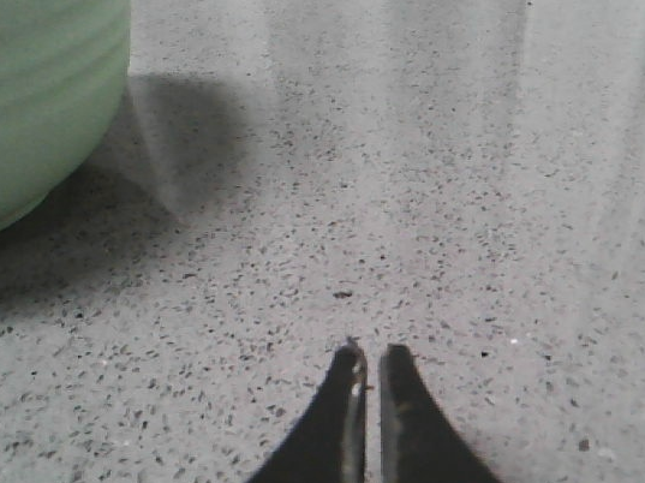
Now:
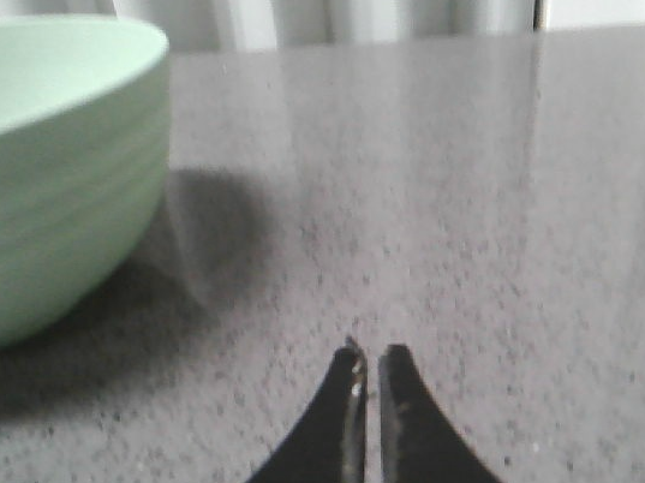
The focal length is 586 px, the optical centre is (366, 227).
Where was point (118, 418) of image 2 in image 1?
[81, 317]
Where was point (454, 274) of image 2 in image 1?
[436, 179]
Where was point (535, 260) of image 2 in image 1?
[520, 165]
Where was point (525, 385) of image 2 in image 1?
[506, 284]
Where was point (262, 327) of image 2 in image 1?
[234, 230]
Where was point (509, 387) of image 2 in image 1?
[489, 286]
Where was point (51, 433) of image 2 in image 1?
[9, 331]
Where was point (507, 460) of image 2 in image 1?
[485, 355]
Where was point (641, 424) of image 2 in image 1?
[623, 321]
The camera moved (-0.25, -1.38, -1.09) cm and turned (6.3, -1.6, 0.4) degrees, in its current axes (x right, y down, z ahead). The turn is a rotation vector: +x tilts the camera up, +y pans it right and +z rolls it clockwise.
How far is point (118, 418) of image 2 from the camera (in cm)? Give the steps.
Match in image 1: (81, 317)
Lens distortion: small
Without the rotation = (81, 317) rotated by (-6.3, 1.6, -0.4) degrees = (95, 385)
Shift in y = 385 − 418 = -33 px
Pixels from centre = 385 − 227 = 158 px
Depth = (focal length × move down − pixels from centre × move ahead) / shift = (586 × (-1.38) − 158 × (-1.09)) / (-33) = (-808.68 − (-172.22)) / (-33) = -636.46 / (-33) = 19.3 cm
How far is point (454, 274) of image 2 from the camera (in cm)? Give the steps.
Match in image 1: (436, 179)
Lens distortion: small
Without the rotation = (436, 179) rotated by (-6.3, 1.6, -0.4) degrees = (452, 243)
Shift in y = 243 − 274 = -31 px
Pixels from centre = 243 − 227 = 16 px
Depth = (focal length × move down − pixels from centre × move ahead) / shift = (586 × (-1.38) − 16 × (-1.09)) / (-31) = (-808.68 − (-17.44)) / (-31) = -791.24 / (-31) = 25.5 cm
